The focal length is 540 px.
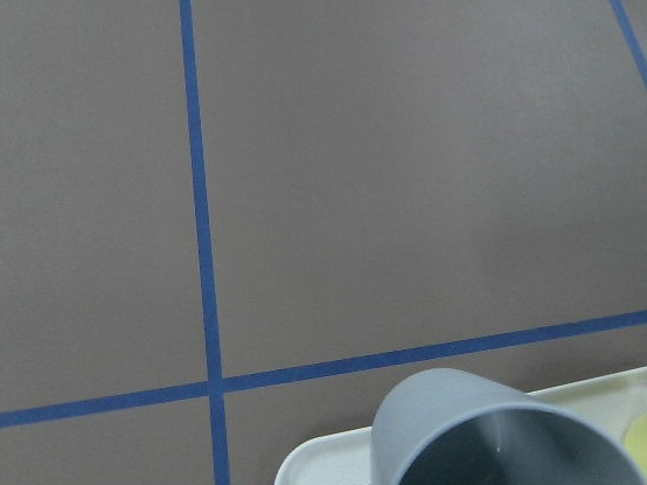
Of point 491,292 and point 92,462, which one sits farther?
point 491,292

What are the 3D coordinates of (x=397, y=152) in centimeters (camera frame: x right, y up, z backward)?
(6.1, 7.4, -44.5)

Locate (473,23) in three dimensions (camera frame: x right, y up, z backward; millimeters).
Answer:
(137, 200, -489)

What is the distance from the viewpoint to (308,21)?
484mm

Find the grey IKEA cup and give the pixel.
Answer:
[492, 441]

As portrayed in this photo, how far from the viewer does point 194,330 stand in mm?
393

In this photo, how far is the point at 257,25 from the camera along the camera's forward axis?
0.48m

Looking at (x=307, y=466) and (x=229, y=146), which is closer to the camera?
(x=307, y=466)

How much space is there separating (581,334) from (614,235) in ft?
0.29

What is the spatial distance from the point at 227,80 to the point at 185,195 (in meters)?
0.11

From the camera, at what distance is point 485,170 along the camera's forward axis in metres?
0.44

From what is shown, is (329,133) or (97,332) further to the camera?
(329,133)

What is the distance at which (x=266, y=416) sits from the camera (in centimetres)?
37.6

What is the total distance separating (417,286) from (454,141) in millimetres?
130

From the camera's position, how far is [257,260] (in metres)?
0.41

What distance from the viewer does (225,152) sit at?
0.44m

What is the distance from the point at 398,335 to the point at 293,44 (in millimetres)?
267

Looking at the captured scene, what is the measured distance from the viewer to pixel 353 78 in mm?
466
